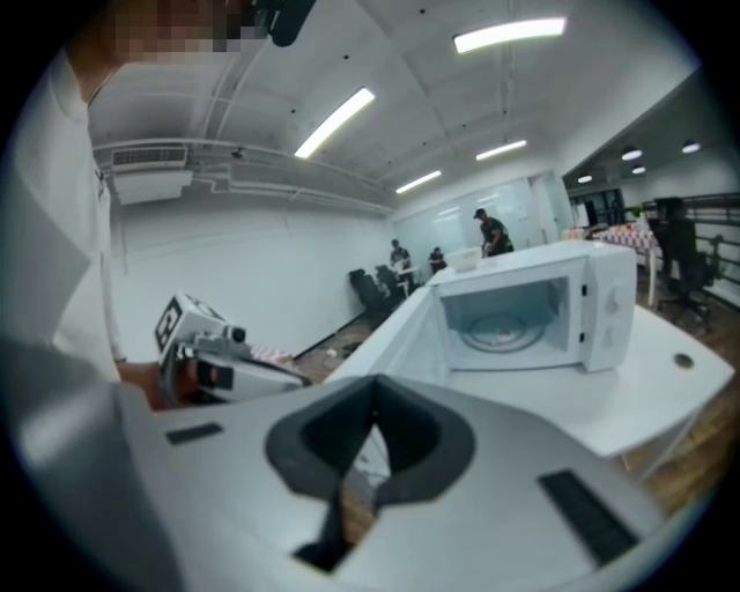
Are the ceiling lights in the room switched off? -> No, they are on.
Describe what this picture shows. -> A fisheye view over a gripper shows an open white microwave on a white table in a bright room, with a person holding another device on the left and several people and black chairs in the background.
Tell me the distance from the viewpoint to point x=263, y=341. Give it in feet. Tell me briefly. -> Maybe 8 feet.
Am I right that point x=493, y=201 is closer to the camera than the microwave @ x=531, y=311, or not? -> No
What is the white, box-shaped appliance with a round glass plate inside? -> It is a microwave oven.
